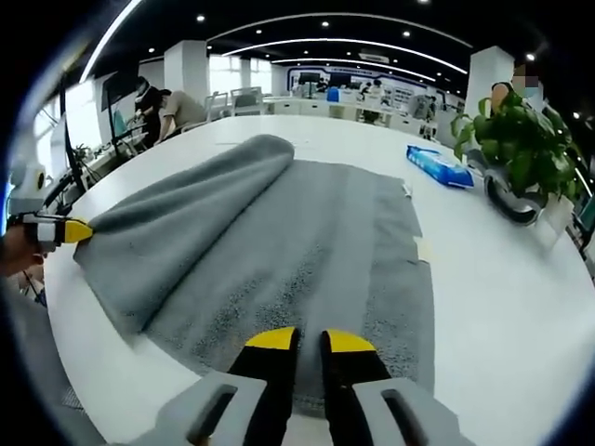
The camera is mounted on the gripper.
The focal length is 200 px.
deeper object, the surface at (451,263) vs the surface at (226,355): surface at (451,263)
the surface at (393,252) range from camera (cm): 17.2
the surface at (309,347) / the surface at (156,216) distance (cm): 20.0
